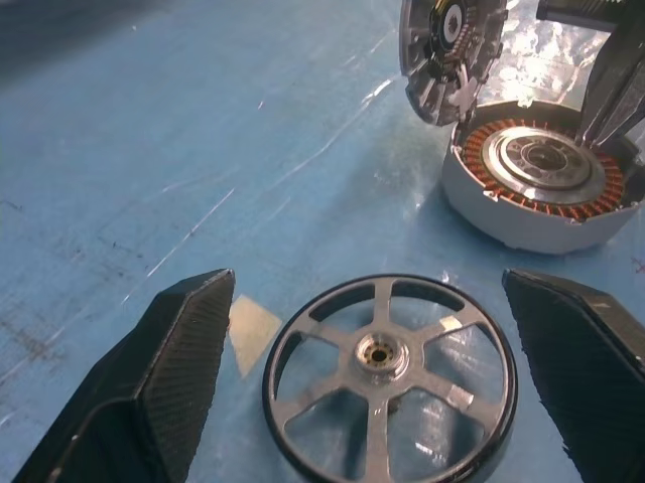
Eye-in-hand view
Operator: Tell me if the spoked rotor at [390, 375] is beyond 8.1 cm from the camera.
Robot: yes
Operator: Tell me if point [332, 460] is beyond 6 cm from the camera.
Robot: yes
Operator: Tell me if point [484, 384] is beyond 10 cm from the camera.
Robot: yes
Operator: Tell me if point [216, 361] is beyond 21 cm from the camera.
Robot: no
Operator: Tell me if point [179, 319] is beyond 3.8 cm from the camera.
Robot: yes
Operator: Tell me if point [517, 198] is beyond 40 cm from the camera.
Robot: no
